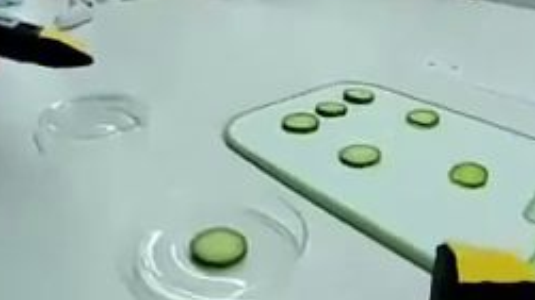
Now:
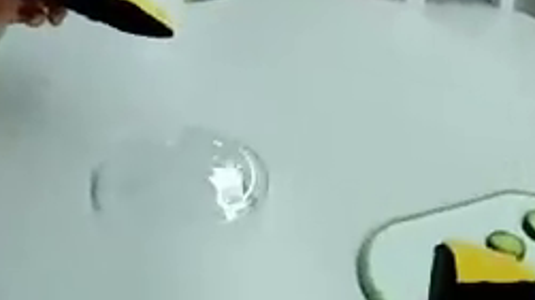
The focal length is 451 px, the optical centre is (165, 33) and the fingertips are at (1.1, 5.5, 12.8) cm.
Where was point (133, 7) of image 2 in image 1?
[57, 43]
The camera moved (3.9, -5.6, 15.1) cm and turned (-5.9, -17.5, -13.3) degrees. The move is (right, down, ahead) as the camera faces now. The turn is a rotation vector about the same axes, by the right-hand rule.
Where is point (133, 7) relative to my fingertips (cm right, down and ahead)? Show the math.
In image 1: (57, 43)
Lens distortion: too large to triangulate
Depth by eye ≈ 29.7 cm
Right of the camera = (x − centre x) × depth / focal length = (133 − 165) × 29.7 / 451 = -2.1 cm
Down from the camera = (y − centre y) × depth / focal length = (7 − 33) × 29.7 / 451 = -1.7 cm
From the fingertips = (right, down, depth) − fingertips = (-2.1, -1.7, 29.7) − (1.1, 5.5, 12.8) = (-3.2, -7.2, 16.9) cm
Between the fingers? no
